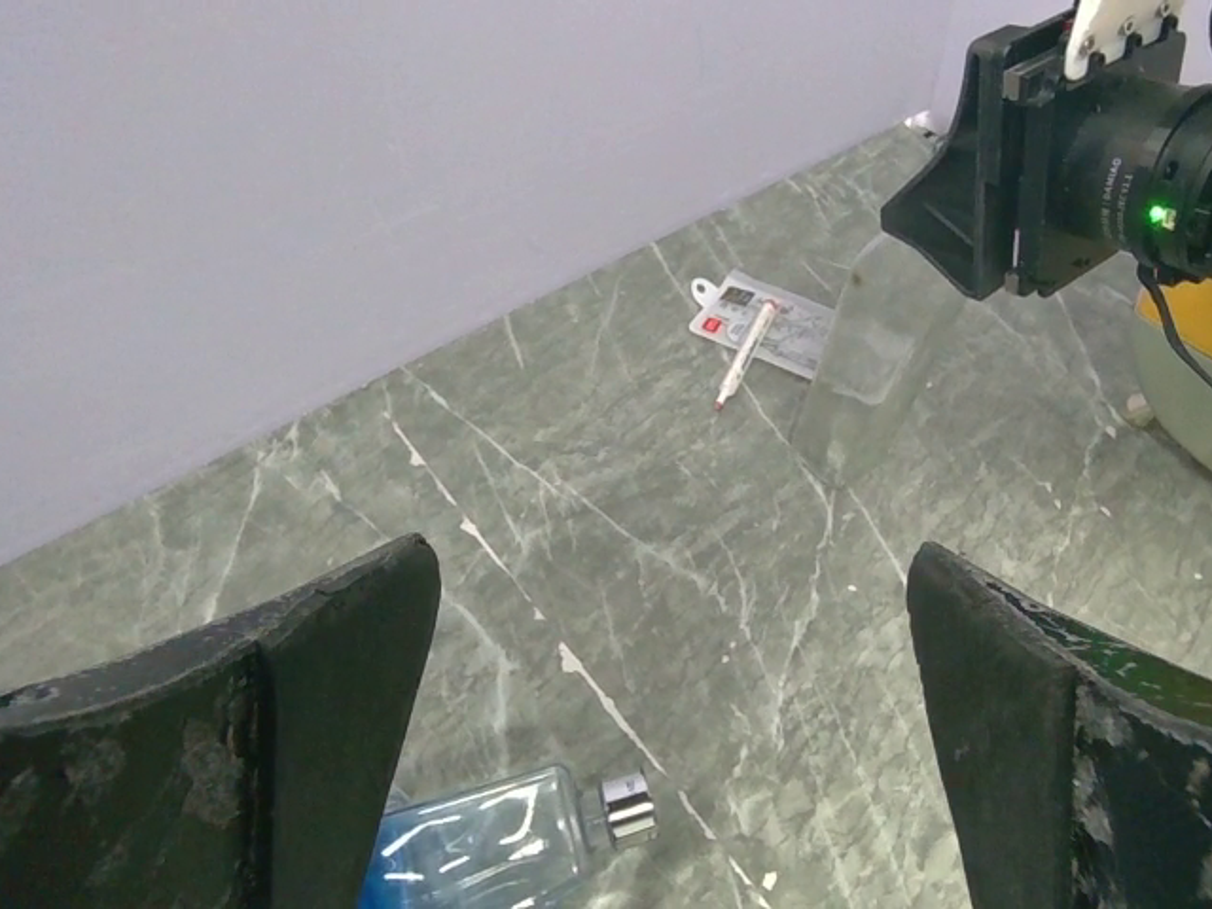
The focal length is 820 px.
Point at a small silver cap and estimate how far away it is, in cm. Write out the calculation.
Location: (625, 794)
Endpoints: (619, 776), (639, 842)
Span in pixels = √((639 − 619)² + (842 − 776)²) = 69 px
True span ≈ 3.0 cm
Depth = focal length × true span / span in pixels = 820 × 3.0 / 69 = 35.7 cm
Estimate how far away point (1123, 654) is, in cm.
9.4
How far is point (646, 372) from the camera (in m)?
0.63
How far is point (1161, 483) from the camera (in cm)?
56.5
